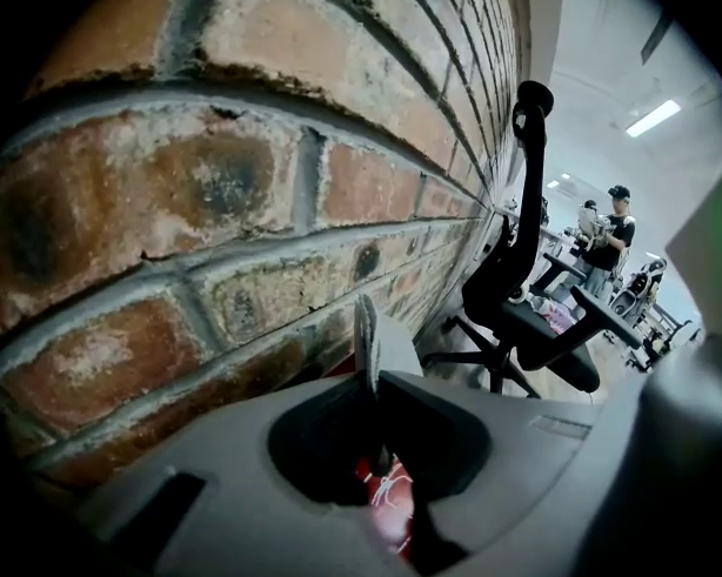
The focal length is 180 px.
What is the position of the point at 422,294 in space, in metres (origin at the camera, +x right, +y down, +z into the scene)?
(0.152, 0.015, 0.422)

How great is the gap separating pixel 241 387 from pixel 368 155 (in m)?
0.17

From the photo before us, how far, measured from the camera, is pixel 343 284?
13.8 centimetres

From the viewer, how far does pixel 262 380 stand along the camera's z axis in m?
0.12

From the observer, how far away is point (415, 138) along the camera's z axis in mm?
108

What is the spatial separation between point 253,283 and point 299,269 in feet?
0.09

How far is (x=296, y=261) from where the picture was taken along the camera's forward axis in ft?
0.30

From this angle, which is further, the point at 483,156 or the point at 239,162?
the point at 483,156

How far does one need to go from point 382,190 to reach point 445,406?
13.1 centimetres

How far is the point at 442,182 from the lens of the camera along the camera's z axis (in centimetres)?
18.7

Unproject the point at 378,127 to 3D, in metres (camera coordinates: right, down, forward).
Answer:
(0.009, -0.093, 0.080)

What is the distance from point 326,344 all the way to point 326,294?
0.208 ft

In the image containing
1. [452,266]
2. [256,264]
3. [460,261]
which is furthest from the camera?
[460,261]

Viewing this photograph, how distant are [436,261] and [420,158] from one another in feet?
0.90

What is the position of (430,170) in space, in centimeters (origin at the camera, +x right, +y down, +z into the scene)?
(7.0, -11.8, 15.0)

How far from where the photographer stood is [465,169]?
0.762 feet

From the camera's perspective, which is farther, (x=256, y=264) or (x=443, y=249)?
(x=443, y=249)

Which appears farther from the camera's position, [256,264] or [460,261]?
[460,261]

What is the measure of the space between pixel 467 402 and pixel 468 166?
0.34 metres

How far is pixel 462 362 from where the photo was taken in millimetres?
681

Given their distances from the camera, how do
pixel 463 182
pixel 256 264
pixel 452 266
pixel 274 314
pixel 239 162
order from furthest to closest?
pixel 452 266
pixel 463 182
pixel 274 314
pixel 256 264
pixel 239 162

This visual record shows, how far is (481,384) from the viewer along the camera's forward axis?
0.71 m

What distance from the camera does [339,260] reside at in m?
0.12
